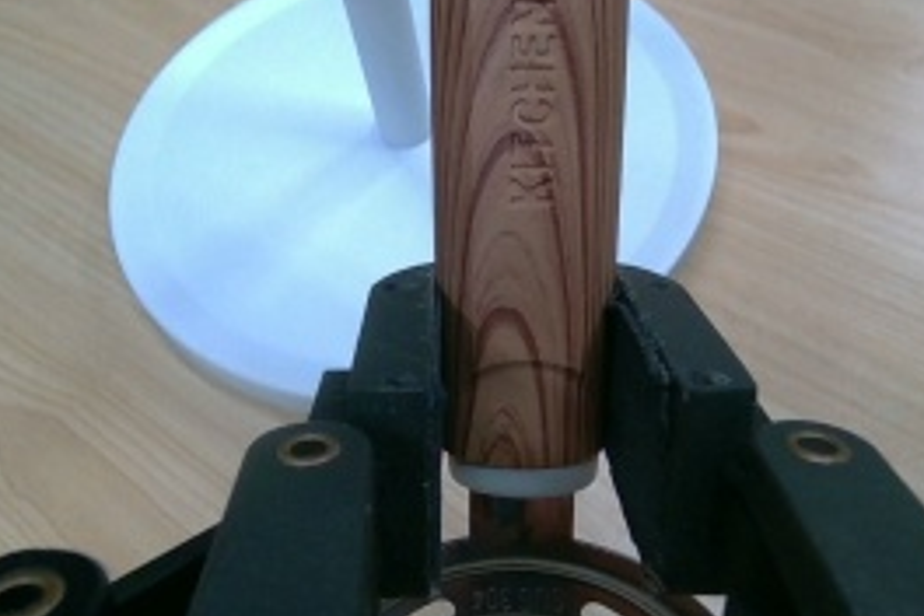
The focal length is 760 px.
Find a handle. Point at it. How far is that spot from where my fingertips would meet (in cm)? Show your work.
Where the fingertips would meet: pixel (537, 352), depth ≈ 11.2 cm
Handle: pixel (526, 152), depth ≈ 8.9 cm
Ahead = object depth − fingertip depth = 8.9 − 11.2 = -2.3 cm
Right of the fingertips ≈ -0.3 cm
Down from the fingertips ≈ -2.5 cm
Straight-line distance = √(ahead² + right² + down²) = √((-2.3)² + (-0.3)² + (-2.5)²) = 3.4 cm
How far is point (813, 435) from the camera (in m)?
0.074
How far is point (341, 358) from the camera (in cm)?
21.9
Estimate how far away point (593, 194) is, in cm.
9.1
